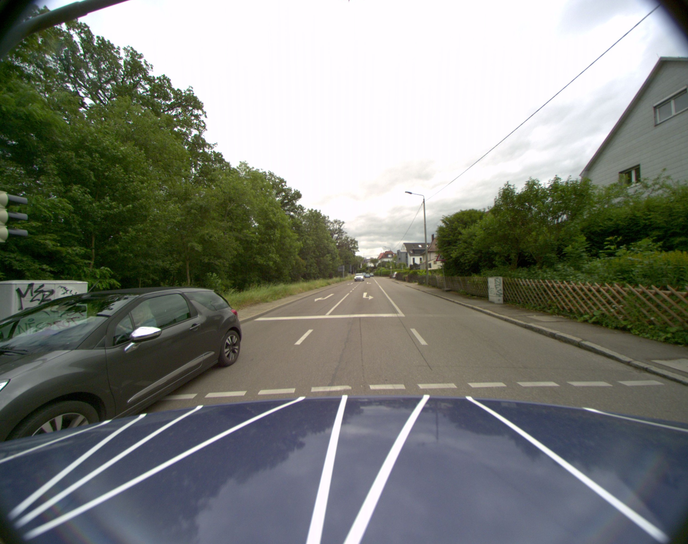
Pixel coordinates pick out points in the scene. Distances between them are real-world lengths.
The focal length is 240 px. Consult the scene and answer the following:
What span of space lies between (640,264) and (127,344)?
34.6ft

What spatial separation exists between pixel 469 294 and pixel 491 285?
3.44 meters

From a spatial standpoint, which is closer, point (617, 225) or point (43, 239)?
point (43, 239)

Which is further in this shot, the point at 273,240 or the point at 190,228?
the point at 273,240

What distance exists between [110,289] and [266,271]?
24.3m

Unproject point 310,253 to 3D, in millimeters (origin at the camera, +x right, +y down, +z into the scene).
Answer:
(-6697, -4100, 45917)

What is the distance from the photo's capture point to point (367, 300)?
46.7ft

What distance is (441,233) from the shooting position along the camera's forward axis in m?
15.7

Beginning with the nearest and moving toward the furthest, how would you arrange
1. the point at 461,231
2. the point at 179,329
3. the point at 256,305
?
the point at 179,329
the point at 256,305
the point at 461,231

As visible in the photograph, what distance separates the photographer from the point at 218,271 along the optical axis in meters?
16.9

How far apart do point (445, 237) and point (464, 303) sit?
6.08 meters

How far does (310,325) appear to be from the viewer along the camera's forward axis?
8056 millimetres

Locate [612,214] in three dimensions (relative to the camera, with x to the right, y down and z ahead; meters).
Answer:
(10.39, -2.32, 9.40)

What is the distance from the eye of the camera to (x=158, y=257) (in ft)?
44.0

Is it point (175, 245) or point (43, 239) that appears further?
point (175, 245)

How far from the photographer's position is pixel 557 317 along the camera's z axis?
7.15 metres

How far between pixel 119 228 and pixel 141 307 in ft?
38.5

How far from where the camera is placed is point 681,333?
4.35 m

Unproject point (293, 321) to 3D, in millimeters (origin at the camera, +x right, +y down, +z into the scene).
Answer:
(-1917, 1732, 9007)

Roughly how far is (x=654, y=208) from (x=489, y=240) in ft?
16.0

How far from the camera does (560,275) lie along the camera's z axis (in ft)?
27.7

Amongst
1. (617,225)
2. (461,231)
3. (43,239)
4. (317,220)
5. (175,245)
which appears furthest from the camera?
(317,220)

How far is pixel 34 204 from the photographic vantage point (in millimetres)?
7121
